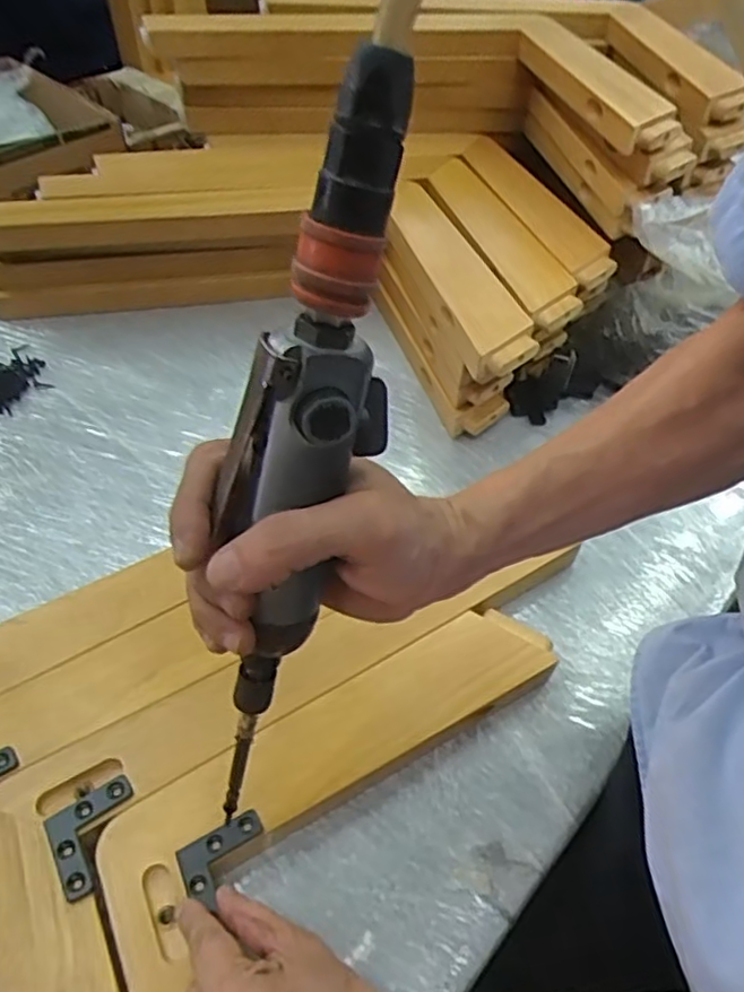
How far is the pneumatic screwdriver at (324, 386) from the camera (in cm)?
27.9
